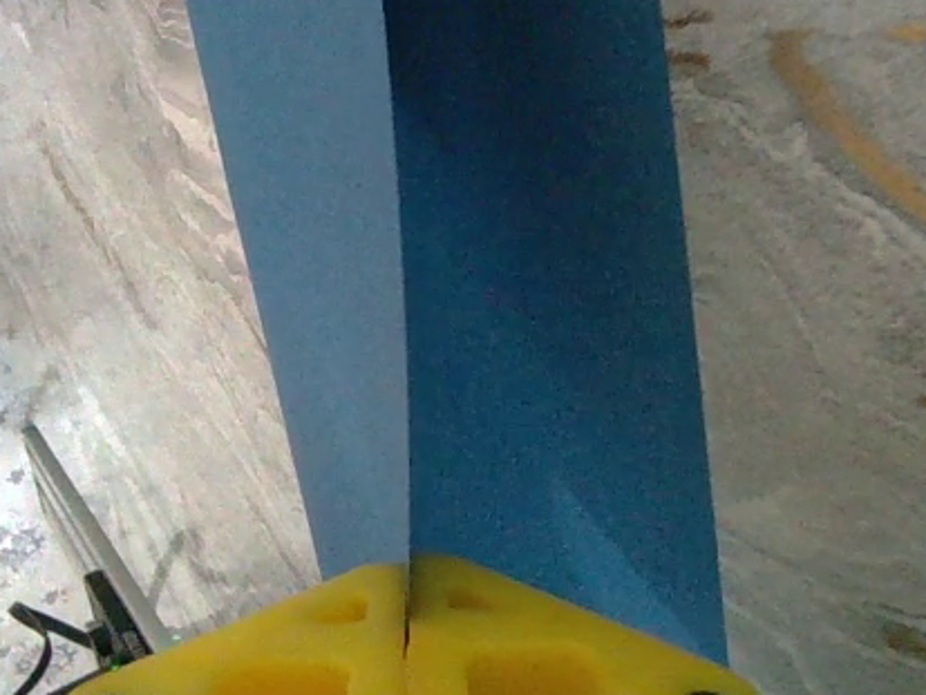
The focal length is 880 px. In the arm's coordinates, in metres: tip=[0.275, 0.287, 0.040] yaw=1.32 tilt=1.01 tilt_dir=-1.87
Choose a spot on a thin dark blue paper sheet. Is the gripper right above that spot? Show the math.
Thin dark blue paper sheet: pixel (542, 365)
Spot straight below the gripper: (562, 528)
Gap right in the image ≈ -0.005 m
Gap up in the image ≈ 0.020 m
Image right, in the arm's axes = (cos(yaw), sin(yaw)) = (cos(1.32), sin(1.32)) = (0.248, 0.969)
Image up, in the arm's axes = (-sin(yaw), cos(yaw)) = (-0.969, 0.248)
Move = gap right · image right + gap up · image up = -0.005 · (0.248, 0.969) + 0.020 · (-0.969, 0.248) = (-0.021, 0.000) m
Goal = tip + move = (0.275, 0.287) + (-0.021, 0.000) = (0.254, 0.287) m
Length of the move = √((-0.021)² + 0.000²) = 0.021 m
Lined up (within 0.02 m)? 0.021 ≥ 0.02, so no
